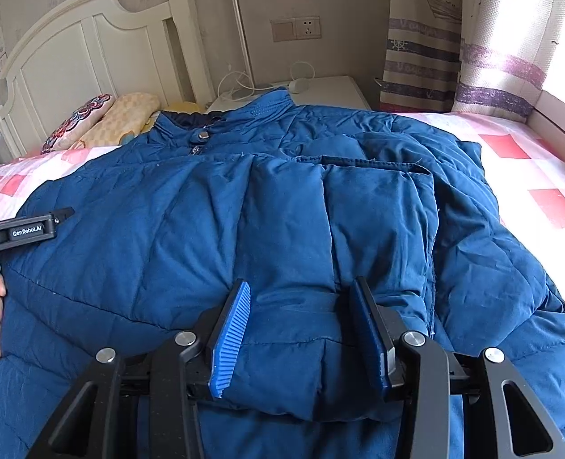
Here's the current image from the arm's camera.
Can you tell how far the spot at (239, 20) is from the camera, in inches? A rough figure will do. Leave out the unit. 28
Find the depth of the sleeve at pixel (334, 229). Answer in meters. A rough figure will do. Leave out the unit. 0.13
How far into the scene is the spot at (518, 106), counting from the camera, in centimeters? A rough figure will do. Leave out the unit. 27
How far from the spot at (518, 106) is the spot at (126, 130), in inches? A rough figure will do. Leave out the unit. 40
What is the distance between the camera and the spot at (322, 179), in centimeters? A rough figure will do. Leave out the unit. 14
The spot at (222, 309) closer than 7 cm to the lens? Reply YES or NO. NO.
